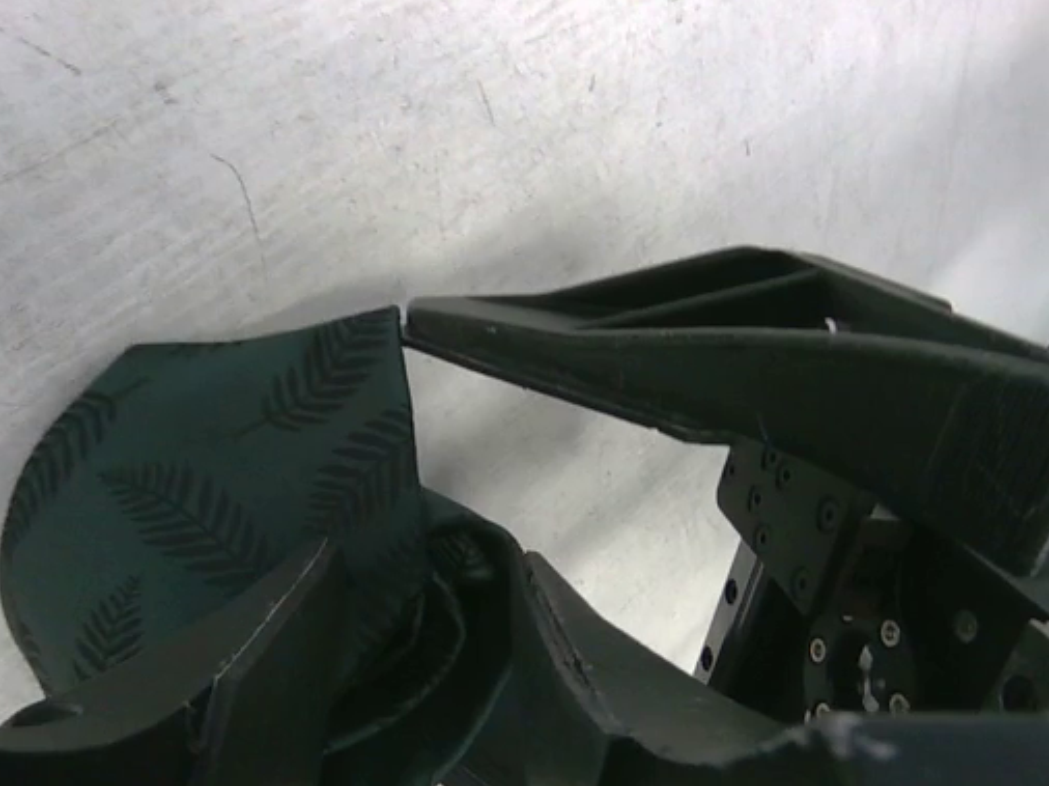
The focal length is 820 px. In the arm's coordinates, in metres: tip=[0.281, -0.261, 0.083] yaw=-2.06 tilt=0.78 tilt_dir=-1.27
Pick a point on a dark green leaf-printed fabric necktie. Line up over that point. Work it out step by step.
Dark green leaf-printed fabric necktie: pixel (204, 457)
Spot straight below the gripper: (387, 539)
Error right in the image ≈ -0.025 m
Error up in the image ≈ 0.014 m
Image right, in the arm's axes = (cos(yaw), sin(yaw)) = (cos(-2.06), sin(-2.06)) = (-0.470, -0.883)
Image up, in the arm's axes = (-sin(yaw), cos(yaw)) = (0.883, -0.470)
Move = error right * image right + error up * image up = -0.025 * (-0.470, -0.883) + 0.014 * (0.883, -0.470) = (0.024, 0.015) m
Target = tip + move = (0.281, -0.261) + (0.024, 0.015) = (0.305, -0.246) m
Length of the move = sqrt(0.024^2 + 0.015^2) = 0.028 m
Lined up before moving (within 0.02 m)? 0.028 >= 0.02, so no
